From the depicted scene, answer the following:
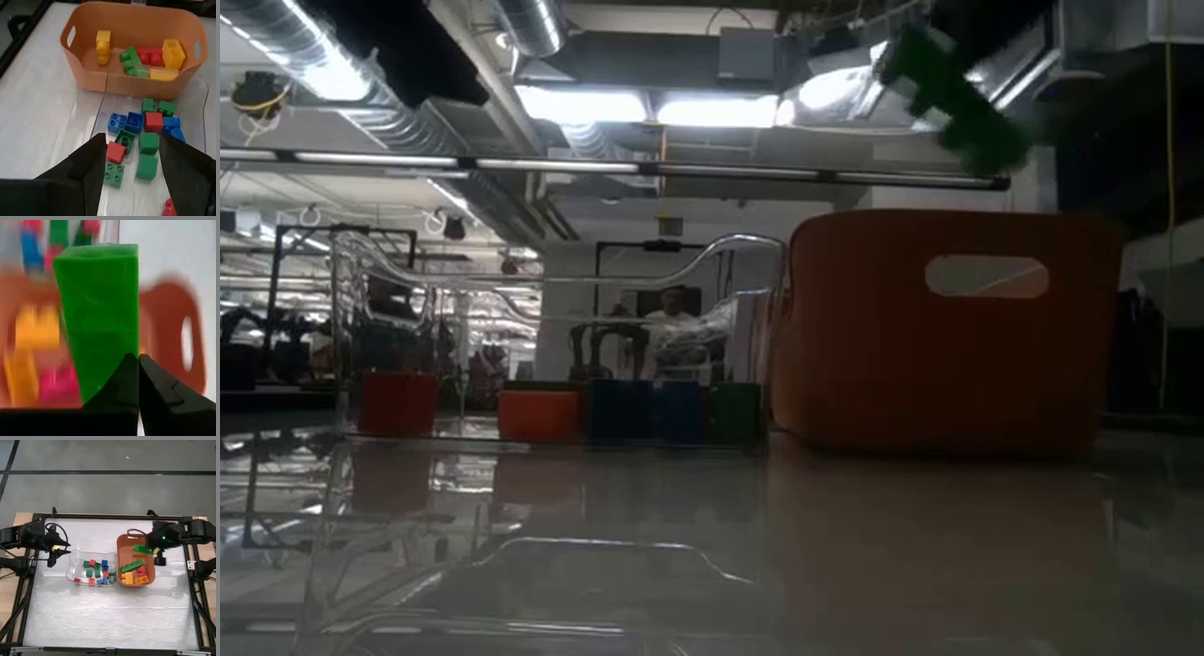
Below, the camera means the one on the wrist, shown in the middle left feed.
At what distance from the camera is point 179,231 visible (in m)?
0.43

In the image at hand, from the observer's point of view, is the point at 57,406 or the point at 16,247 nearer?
the point at 57,406

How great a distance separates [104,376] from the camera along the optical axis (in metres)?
0.12

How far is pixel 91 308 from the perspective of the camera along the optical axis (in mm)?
100

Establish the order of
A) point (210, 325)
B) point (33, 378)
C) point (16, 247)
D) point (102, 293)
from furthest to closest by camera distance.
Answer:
point (210, 325), point (16, 247), point (33, 378), point (102, 293)

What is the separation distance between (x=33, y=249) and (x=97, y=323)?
29.3cm

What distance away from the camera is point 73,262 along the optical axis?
9.1 centimetres

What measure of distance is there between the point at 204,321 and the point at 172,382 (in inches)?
15.06

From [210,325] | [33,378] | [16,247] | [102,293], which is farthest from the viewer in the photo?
[210,325]

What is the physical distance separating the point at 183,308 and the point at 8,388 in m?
0.27

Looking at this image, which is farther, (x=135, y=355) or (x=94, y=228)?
(x=94, y=228)

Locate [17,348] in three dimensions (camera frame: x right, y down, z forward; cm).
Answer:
(-12.8, 2.9, 30.3)

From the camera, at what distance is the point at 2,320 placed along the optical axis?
0.970 ft

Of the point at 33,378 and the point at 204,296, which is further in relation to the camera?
the point at 204,296

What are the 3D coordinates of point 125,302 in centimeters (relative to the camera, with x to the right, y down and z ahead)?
(0.8, -1.1, 9.6)

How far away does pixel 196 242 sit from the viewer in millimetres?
439

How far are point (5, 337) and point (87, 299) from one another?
248mm

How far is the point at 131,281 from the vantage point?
91 mm

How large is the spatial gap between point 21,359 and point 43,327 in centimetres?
5.7

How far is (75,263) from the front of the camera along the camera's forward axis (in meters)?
0.09

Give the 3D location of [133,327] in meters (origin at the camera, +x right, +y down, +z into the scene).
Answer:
(0.012, 0.000, 0.101)

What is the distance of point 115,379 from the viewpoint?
0.247ft

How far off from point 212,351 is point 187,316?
0.14m
